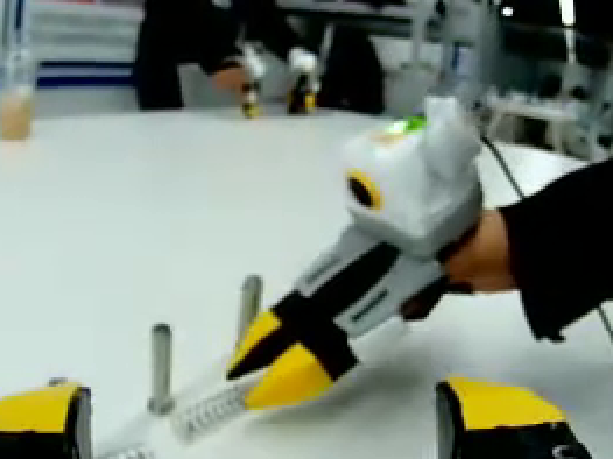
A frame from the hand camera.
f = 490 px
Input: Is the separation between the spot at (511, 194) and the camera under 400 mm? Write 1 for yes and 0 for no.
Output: 0
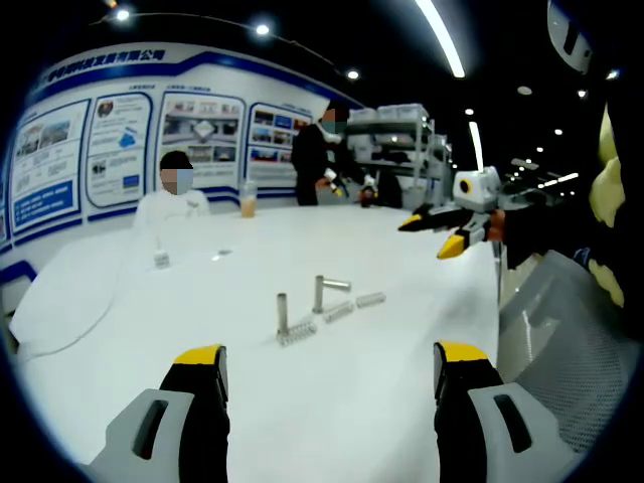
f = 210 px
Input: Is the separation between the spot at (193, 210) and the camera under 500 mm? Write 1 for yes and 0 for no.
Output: 0
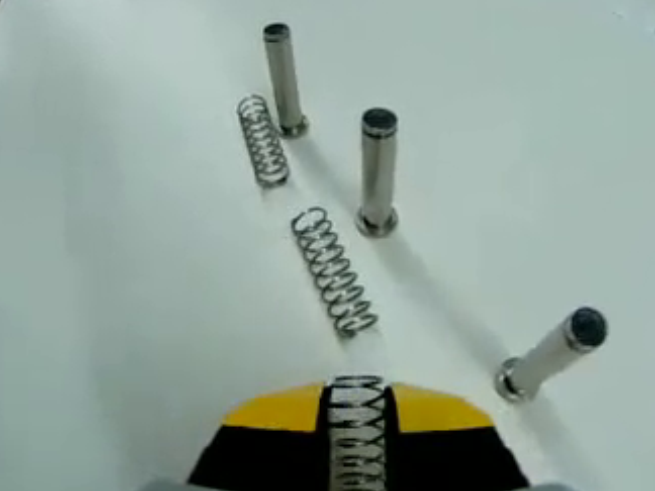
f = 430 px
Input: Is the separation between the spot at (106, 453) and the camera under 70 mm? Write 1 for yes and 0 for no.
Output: 0
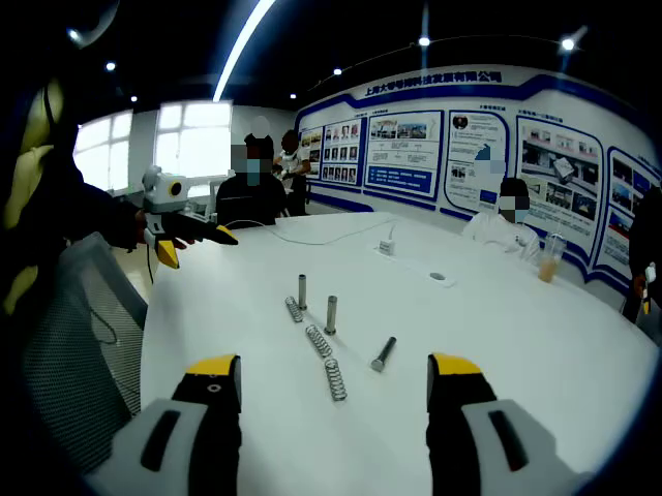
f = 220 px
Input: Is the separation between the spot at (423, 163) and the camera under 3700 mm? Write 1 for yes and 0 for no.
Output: 1
